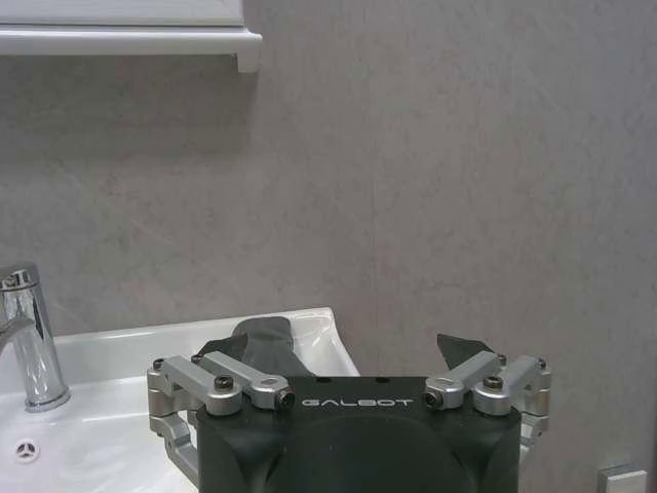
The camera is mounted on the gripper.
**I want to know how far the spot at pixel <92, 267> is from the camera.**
~0.563 m.

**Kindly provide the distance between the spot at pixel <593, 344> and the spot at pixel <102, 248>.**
~0.868 m.

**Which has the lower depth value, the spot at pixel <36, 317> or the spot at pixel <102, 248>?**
The spot at pixel <36, 317>.

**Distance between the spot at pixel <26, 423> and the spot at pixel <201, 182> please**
~0.373 m.

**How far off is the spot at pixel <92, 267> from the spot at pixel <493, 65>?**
~0.675 m.

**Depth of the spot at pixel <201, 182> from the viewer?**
~0.573 m.

